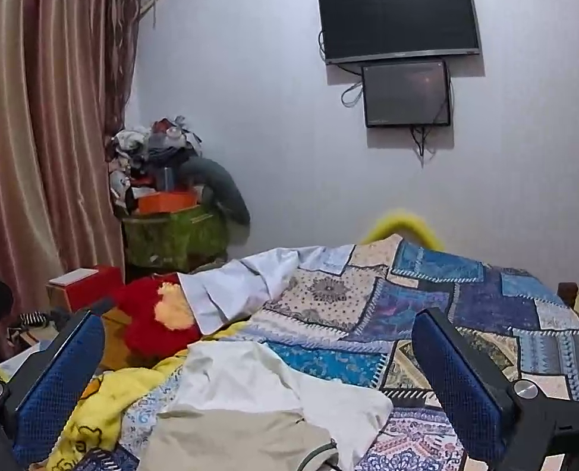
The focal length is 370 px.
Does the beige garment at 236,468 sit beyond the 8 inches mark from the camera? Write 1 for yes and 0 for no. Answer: 1
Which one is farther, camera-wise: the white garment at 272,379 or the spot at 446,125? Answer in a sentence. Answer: Given the white garment at 272,379 and the spot at 446,125, the farther one from the lens is the spot at 446,125.
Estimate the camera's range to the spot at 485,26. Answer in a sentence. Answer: The camera sees the spot at 485,26 at a depth of 50.9 inches.
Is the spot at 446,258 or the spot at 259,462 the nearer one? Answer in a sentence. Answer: For the spot at 446,258 versus the spot at 259,462, closer to the camera is the spot at 259,462.
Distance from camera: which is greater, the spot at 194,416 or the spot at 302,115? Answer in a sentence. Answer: As for the spot at 194,416 and the spot at 302,115, the farther away is the spot at 302,115.
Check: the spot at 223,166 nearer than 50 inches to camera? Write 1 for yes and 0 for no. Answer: 0
